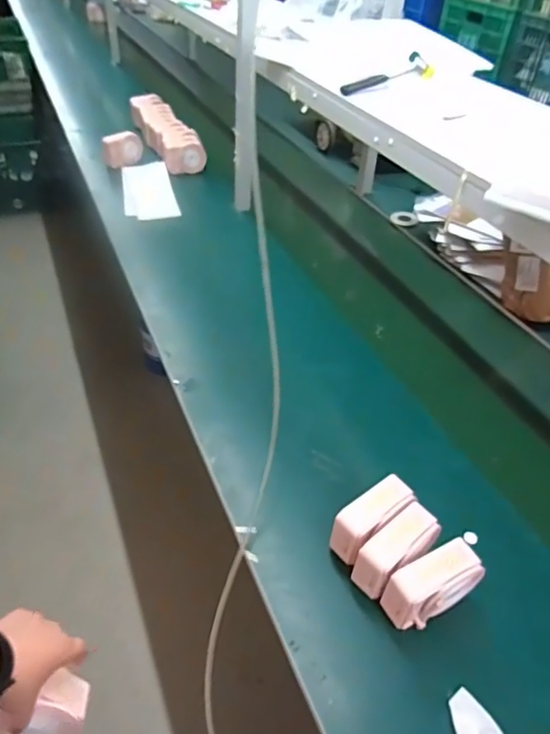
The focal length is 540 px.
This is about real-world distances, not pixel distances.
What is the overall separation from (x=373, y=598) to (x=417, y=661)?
9.2cm

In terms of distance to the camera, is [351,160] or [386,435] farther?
[351,160]

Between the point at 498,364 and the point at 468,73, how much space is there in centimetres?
72.9

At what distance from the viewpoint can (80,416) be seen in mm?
1907

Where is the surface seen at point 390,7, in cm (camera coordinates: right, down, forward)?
(30.6, -95.2, 141.9)

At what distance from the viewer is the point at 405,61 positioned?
46.67 inches

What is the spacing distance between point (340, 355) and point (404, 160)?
40.0 centimetres

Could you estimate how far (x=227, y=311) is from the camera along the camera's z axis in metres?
1.528

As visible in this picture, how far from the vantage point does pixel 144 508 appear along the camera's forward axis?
185.1 cm

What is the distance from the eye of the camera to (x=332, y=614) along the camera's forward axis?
0.752m

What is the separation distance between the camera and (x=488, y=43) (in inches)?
83.11

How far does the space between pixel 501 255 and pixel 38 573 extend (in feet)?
5.129

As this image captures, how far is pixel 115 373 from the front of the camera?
195.9 cm

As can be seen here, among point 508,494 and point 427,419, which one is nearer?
point 508,494

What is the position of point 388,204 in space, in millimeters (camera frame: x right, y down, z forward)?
(354, -508, 1674)

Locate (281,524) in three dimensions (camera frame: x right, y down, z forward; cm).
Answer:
(1.0, 25.2, 85.8)

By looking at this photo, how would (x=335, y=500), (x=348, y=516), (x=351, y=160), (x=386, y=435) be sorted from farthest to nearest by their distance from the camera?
(x=351, y=160)
(x=386, y=435)
(x=335, y=500)
(x=348, y=516)

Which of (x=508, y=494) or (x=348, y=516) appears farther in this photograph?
(x=508, y=494)

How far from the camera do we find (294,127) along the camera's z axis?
2028 mm

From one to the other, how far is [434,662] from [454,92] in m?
1.035

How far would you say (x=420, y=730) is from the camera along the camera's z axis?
65.0cm

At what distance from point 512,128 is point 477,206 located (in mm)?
264

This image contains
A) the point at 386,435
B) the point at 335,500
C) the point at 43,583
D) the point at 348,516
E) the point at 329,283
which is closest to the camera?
the point at 348,516
